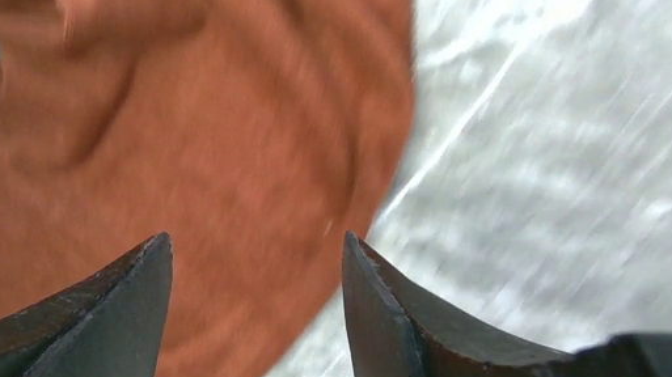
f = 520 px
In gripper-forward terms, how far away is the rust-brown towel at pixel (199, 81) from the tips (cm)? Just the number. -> 12
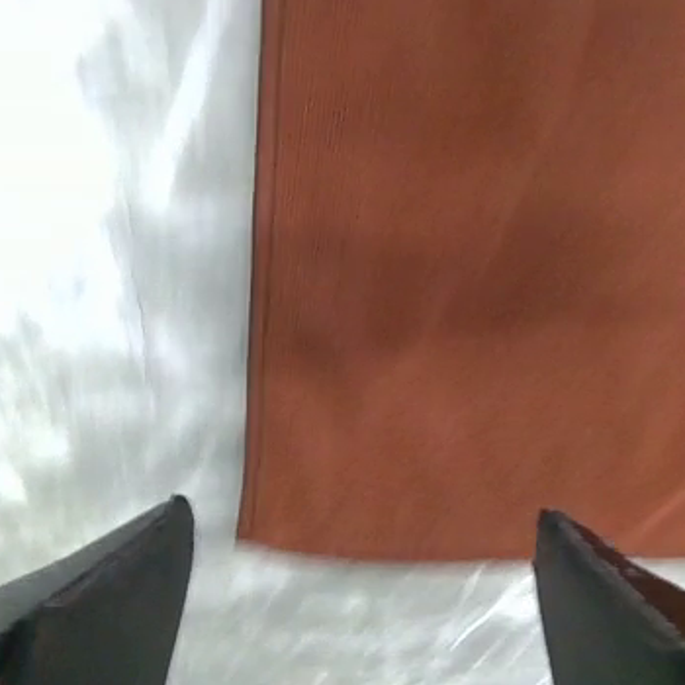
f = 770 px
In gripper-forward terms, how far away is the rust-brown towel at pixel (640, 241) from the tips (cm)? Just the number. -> 9
